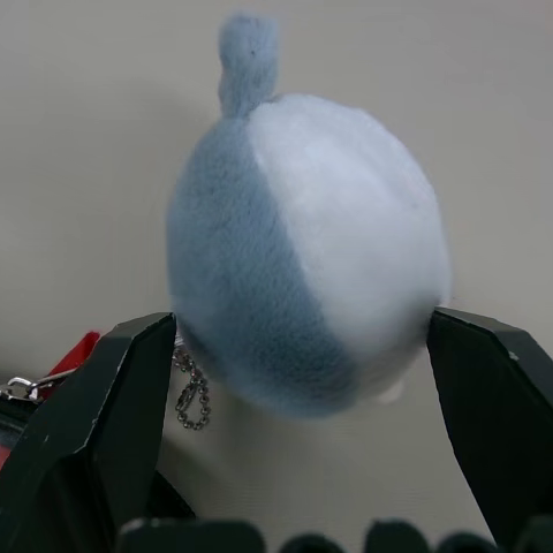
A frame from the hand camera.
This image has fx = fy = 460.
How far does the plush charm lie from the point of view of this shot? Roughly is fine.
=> 8 centimeters
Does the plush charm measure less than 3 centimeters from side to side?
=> No
